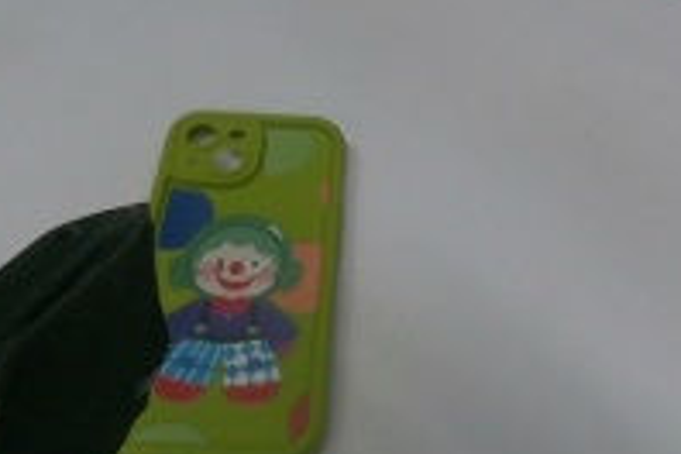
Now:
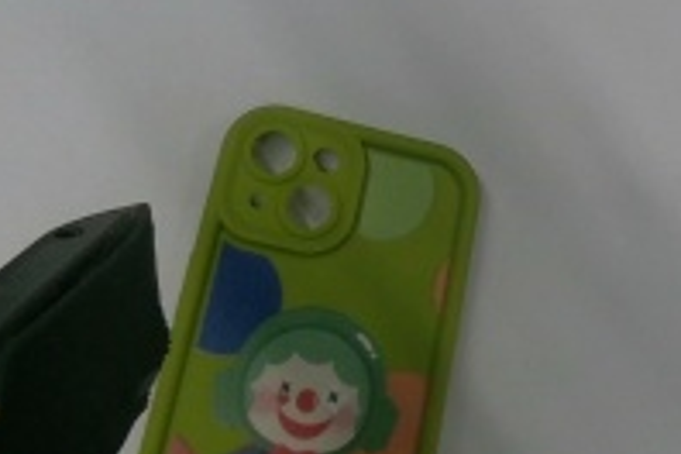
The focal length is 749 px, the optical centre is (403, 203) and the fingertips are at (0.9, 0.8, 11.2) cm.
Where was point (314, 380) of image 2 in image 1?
[241, 255]
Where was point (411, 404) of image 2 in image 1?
[312, 261]
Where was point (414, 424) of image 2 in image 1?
[316, 273]
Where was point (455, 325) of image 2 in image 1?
[337, 212]
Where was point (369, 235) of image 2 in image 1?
[271, 171]
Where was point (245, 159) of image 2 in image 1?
[183, 141]
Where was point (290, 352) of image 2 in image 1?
[222, 242]
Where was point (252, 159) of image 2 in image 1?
[187, 140]
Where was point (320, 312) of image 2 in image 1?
[241, 217]
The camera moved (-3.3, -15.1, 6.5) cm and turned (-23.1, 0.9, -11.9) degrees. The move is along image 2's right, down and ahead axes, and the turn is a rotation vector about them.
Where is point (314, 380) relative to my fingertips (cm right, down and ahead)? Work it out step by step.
Match in image 1: (241, 255)
Lens distortion: small
Corrected for the turn = (241, 255) rotated by (23.1, -0.9, 11.9) degrees = (243, -95)
Parallax in y = -95 - 380 = -475 px
Pixels from centre = -95 - 203 = -298 px
Depth = (focal length * move down - pixels from centre * move ahead) / parallax = (749 * (-15.1) - (-298) * 6.5) / (-475) = (-11309.9 - (-1937)) / (-475) = -9372.9 / (-475) = 19.7 cm
Right of the camera = (x - centre x) * depth / focal length = (314 - 403) * 19.7 / 749 = -2.3 cm
Down from the camera = (y - centre y) * depth / focal length = (380 - 203) * 19.7 / 749 = 4.7 cm
From the fingertips = (right, down, depth) - fingertips = (-2.3, 4.7, 19.7) - (0.9, 0.8, 11.2) = (-3.2, 3.9, 8.5) cm
Would the fingertips close on that exact spot? no
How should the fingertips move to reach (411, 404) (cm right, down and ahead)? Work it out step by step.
Match in image 1: (312, 261)
Lens distortion: small
Corrected for the turn = (312, 261) rotated by (23.1, -0.9, 11.9) degrees = (317, -71)
Parallax in y = -71 - 404 = -475 px
Pixels from centre = -71 - 203 = -274 px
Depth = (focal length * move down - pixels from centre * move ahead) / parallax = (749 * (-15.1) - (-274) * 6.5) / (-475) = (-11309.9 - (-1781)) / (-475) = -9528.9 / (-475) = 20.1 cm
Right of the camera = (x - centre x) * depth / focal length = (411 - 403) * 20.1 / 749 = 0.2 cm
Down from the camera = (y - centre y) * depth / focal length = (404 - 203) * 20.1 / 749 = 5.4 cm
From the fingertips = (right, down, depth) - fingertips = (0.2, 5.4, 20.1) - (0.9, 0.8, 11.2) = (-0.7, 4.6, 8.9) cm
Would the fingertips close on that exact spot? no
